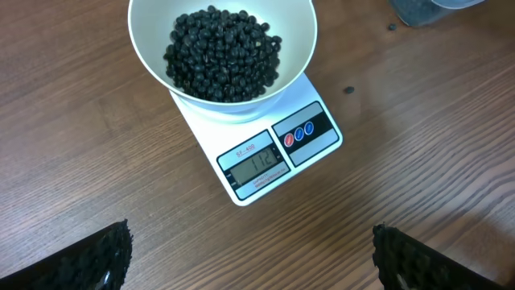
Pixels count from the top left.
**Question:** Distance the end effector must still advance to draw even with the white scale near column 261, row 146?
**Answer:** 19.4 cm

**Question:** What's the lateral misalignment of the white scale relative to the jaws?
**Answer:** Right by 0.4 cm

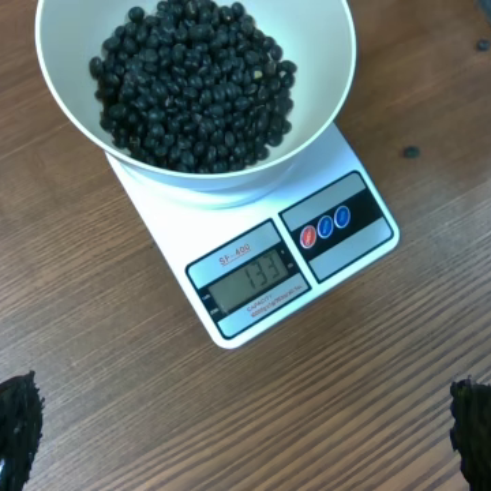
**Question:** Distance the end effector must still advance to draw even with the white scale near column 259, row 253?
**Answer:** 19.2 cm

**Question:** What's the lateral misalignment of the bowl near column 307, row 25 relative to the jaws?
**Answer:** Right by 3.2 cm

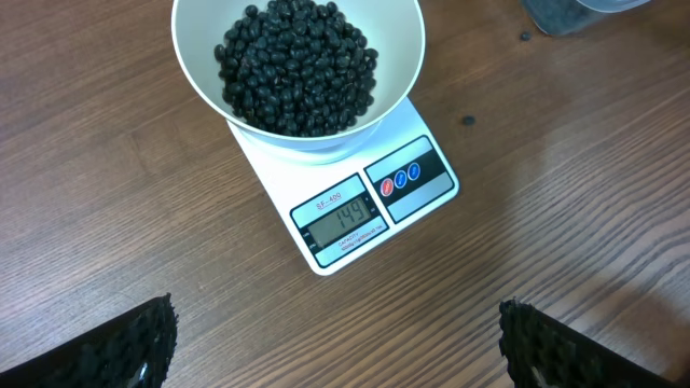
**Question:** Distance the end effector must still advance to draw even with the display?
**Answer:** 18.6 cm

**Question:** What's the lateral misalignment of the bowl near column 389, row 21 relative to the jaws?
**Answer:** Right by 3.5 cm

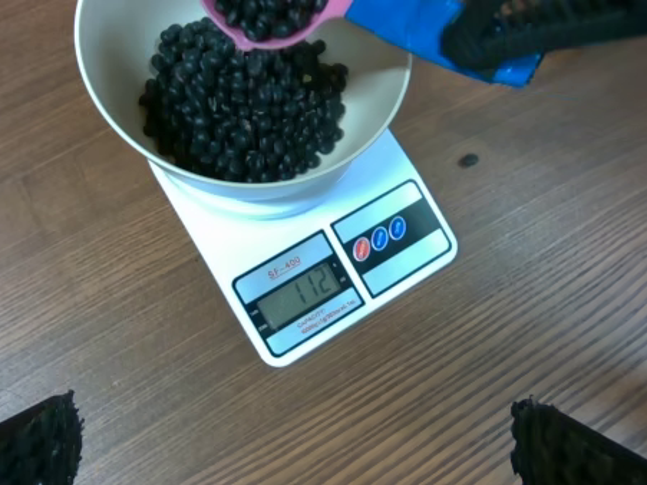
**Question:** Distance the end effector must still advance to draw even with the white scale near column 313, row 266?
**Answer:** 19.2 cm

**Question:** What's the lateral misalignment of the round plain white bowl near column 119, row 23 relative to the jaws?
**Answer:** Left by 10.2 cm

